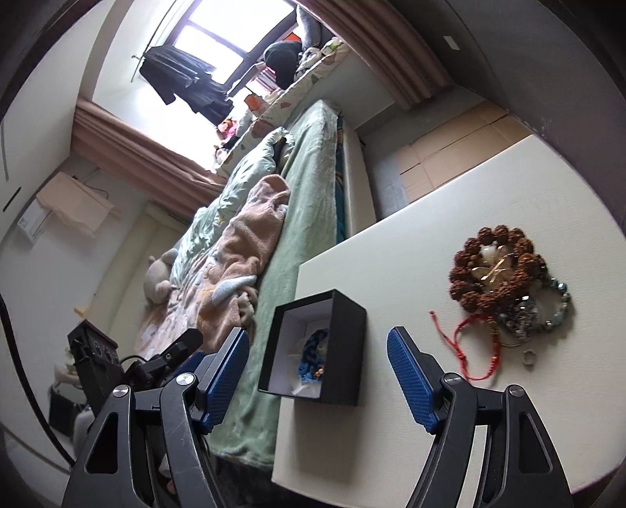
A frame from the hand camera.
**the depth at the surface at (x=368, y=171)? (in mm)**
1286 millimetres

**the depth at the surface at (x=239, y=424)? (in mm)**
327 millimetres

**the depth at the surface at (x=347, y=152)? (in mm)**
1002 millimetres

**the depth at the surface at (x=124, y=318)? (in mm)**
1514 millimetres

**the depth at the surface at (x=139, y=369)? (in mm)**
125 millimetres

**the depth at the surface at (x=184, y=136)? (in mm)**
1822 millimetres

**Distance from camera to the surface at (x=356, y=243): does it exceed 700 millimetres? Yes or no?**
no

